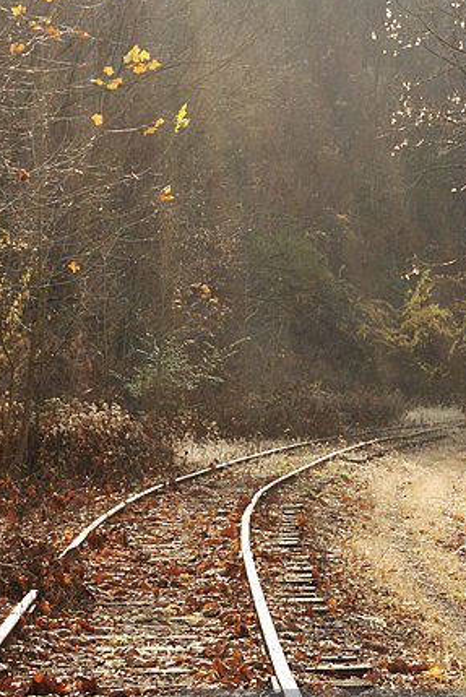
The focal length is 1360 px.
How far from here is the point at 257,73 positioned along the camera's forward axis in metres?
47.8

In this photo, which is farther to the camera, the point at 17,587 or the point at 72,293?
the point at 72,293

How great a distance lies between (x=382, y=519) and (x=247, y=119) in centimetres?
3190

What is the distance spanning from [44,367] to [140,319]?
9460 millimetres

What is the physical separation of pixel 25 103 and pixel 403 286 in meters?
33.2

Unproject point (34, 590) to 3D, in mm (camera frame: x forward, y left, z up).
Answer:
(12246, 1793, -2190)

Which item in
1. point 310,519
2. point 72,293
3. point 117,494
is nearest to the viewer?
point 310,519

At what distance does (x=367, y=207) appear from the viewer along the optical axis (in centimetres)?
5532

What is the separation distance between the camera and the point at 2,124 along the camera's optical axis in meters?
19.8

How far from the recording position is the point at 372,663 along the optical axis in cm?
990

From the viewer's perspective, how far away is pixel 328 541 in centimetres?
1640

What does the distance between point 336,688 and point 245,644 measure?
1408 mm

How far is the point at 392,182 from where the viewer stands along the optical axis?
56162 millimetres

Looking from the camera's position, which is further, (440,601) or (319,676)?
(440,601)

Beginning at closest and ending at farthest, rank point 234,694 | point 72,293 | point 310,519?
point 234,694
point 310,519
point 72,293

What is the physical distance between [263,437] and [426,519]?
48.7ft

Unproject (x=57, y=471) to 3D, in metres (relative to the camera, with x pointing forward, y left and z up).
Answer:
(23.45, 3.01, -2.13)

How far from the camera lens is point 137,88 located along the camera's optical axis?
33218 millimetres

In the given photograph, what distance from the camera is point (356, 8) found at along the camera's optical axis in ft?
207

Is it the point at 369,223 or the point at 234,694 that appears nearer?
the point at 234,694

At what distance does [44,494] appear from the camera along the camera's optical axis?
2083cm

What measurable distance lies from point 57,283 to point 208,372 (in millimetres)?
9442

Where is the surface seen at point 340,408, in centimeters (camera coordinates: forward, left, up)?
(4013, -317, -178)
